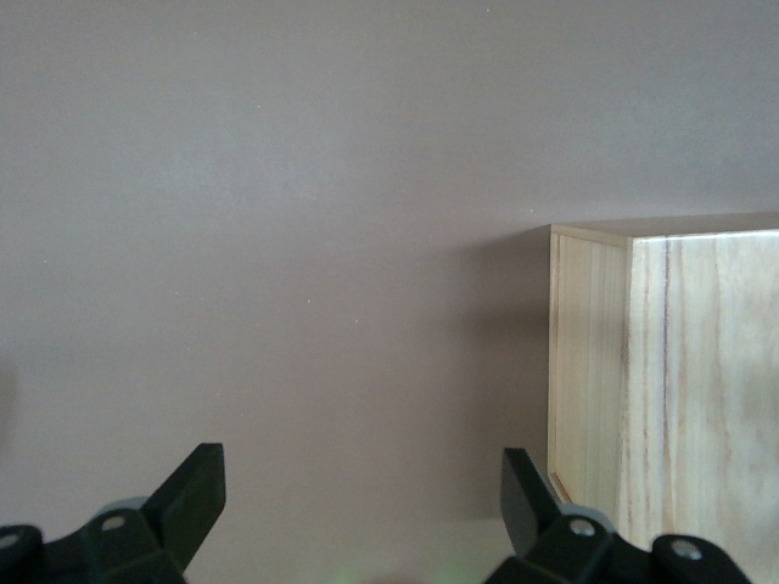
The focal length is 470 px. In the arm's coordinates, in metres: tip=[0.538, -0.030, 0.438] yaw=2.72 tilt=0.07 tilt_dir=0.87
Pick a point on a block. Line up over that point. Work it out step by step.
Block: pixel (663, 321)
Where the gripper would land: (392, 290)
Gap right in the picture ≈ 0.231 m
Gap up in the picture ≈ 0.001 m
Picture right, in the arm's axes = (cos(yaw), sin(yaw)) = (cos(2.72), sin(2.72)) = (-0.912, 0.409)
Picture up, in the arm's axes = (-sin(yaw), cos(yaw)) = (-0.409, -0.912)
Move = gap right × picture right + gap up × picture up = 0.231 × (-0.912, 0.409) + 0.001 × (-0.409, -0.912) = (-0.211, 0.094) m
New position = tip + move = (0.538, -0.030) + (-0.211, 0.094) = (0.327, 0.064) m
Distance to move = √((-0.211)² + 0.094²) = 0.231 m
Lined up before the move (within 0.02 m)? 0.231 ≥ 0.02, so no
